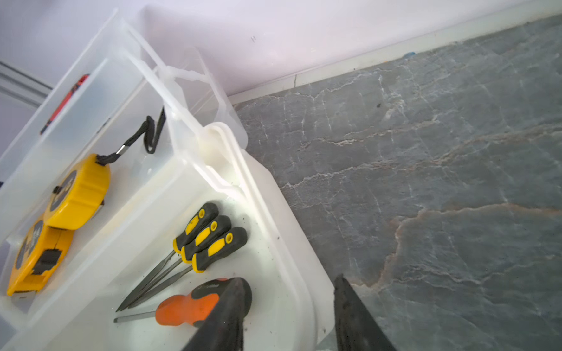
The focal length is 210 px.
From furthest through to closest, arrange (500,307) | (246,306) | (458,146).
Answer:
1. (246,306)
2. (458,146)
3. (500,307)

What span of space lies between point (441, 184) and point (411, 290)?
2.50 inches

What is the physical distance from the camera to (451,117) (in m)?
0.143

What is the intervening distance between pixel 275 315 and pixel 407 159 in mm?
143

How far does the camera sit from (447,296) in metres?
0.116

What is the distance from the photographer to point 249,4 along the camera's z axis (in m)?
0.207

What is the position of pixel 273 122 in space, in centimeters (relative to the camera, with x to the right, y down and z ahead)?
(-0.8, -5.2, 22.6)

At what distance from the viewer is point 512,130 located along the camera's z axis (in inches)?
4.91

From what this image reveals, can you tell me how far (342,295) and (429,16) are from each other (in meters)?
0.217

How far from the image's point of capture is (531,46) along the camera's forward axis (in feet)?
0.439

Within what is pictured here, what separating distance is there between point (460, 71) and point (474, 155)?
0.063 meters

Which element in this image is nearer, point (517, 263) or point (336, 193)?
point (517, 263)

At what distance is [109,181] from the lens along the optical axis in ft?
0.605

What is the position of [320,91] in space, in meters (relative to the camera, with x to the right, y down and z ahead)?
(0.039, -0.078, 0.208)

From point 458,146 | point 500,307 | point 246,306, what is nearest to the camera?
point 500,307

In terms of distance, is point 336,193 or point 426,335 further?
point 336,193

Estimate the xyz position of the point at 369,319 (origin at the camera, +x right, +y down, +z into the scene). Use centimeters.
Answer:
(3.0, 4.6, 7.2)

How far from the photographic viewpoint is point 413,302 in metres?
0.122

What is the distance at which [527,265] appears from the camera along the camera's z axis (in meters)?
0.105

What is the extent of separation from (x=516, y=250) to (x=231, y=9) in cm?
28.1

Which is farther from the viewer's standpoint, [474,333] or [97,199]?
[97,199]

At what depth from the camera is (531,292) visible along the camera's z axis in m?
0.101

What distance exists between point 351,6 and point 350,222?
17.7 centimetres
